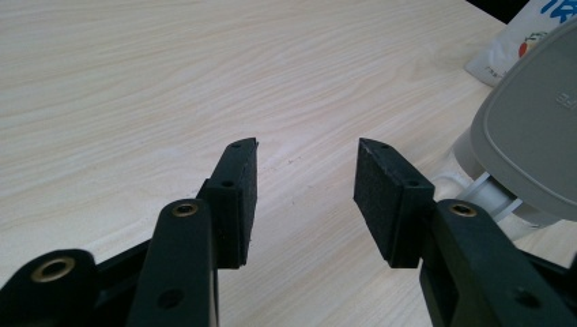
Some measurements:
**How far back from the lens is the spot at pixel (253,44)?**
34.9 centimetres

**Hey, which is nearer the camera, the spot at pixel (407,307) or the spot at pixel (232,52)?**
the spot at pixel (407,307)

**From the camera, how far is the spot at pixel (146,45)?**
31.5 centimetres

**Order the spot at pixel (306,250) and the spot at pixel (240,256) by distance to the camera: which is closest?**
the spot at pixel (240,256)

